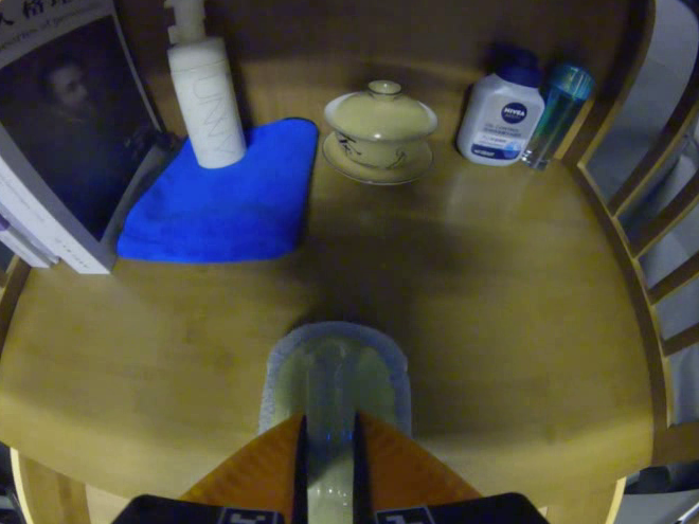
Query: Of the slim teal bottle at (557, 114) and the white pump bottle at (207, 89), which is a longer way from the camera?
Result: the slim teal bottle
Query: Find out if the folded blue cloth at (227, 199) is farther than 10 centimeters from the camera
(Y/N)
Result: Y
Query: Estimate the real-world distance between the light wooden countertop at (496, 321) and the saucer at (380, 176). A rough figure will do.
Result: 15 centimeters
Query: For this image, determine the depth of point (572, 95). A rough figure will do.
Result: 21 centimeters
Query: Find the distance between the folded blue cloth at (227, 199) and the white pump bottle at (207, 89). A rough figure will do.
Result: 10 centimeters
